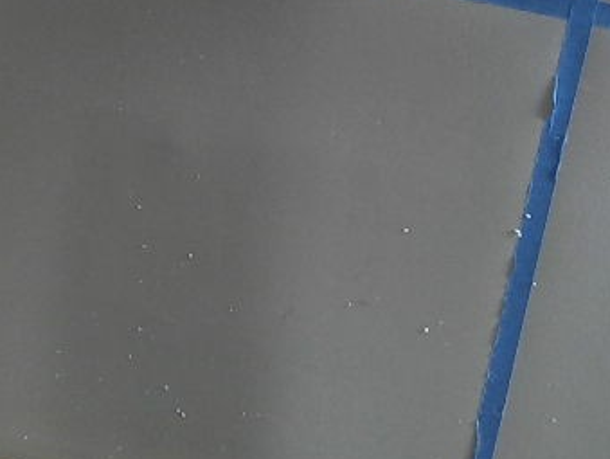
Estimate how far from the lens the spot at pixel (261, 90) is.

Roughly 34.5 cm from the viewpoint.

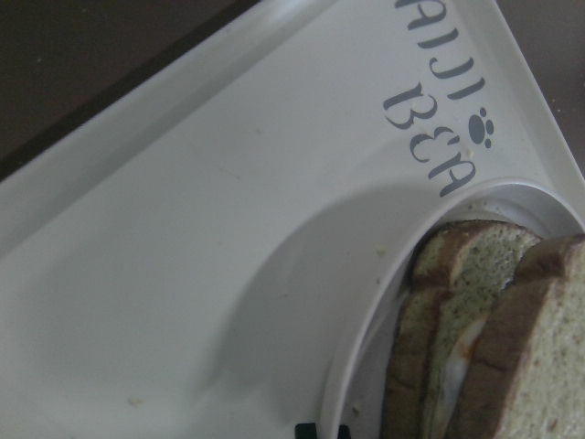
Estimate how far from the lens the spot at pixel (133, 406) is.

Roughly 13.9 cm from the viewpoint.

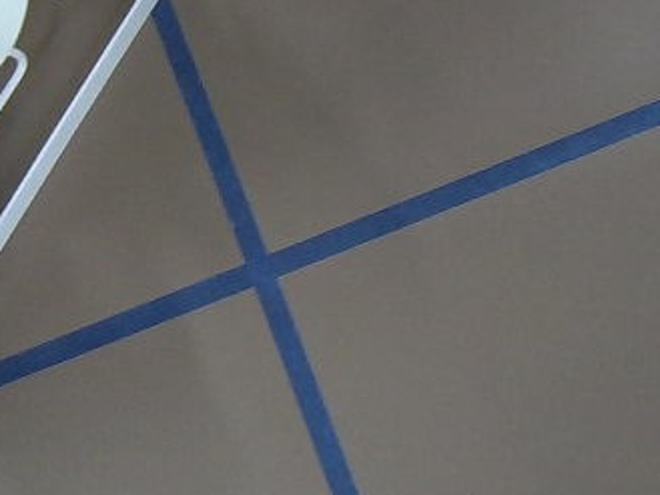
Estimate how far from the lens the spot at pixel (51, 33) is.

Roughly 39.5 cm from the viewpoint.

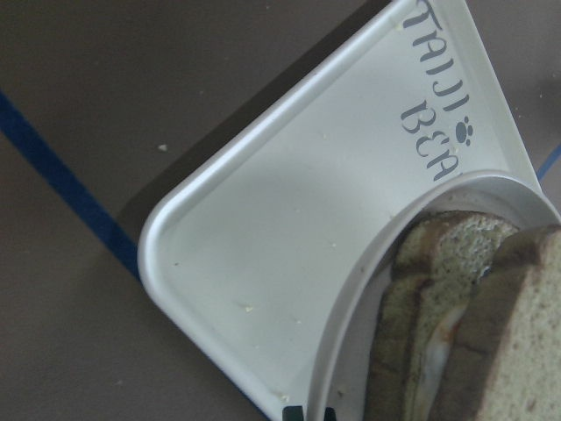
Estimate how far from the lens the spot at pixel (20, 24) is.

Roughly 15.6 cm from the viewpoint.

